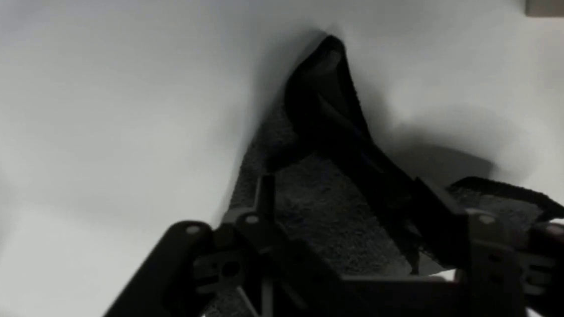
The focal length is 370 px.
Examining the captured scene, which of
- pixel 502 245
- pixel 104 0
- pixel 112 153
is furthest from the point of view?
pixel 112 153

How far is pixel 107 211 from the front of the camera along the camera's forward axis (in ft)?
0.70

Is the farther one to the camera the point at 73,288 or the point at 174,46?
the point at 73,288

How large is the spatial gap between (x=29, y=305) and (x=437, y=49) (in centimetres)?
29.2

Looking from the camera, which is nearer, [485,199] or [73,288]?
[485,199]

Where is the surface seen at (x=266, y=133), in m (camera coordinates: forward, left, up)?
(0.191, 0.008, 0.013)

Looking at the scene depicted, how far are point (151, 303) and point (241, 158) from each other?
0.12 metres

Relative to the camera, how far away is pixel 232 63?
0.611 feet

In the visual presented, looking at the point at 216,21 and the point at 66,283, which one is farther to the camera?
the point at 66,283

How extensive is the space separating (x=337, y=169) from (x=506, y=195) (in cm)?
8.1

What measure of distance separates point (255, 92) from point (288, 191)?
0.06 m

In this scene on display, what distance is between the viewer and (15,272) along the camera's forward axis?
0.747 feet

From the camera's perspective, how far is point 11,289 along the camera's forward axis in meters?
0.23

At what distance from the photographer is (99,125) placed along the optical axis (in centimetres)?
19.5

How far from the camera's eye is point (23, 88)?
7.34 inches

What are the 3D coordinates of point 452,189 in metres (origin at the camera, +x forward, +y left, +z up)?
(0.183, -0.084, -0.015)

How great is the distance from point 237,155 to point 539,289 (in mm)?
144

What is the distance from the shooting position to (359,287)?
0.09 m

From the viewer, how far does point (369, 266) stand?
0.609 ft

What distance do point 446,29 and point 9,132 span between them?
0.772 feet

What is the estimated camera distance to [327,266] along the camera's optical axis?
0.303 feet

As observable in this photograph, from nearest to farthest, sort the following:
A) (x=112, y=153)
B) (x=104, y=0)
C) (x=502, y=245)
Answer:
(x=502, y=245)
(x=104, y=0)
(x=112, y=153)

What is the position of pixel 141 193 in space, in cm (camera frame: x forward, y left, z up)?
(21.1, 8.1, -2.0)
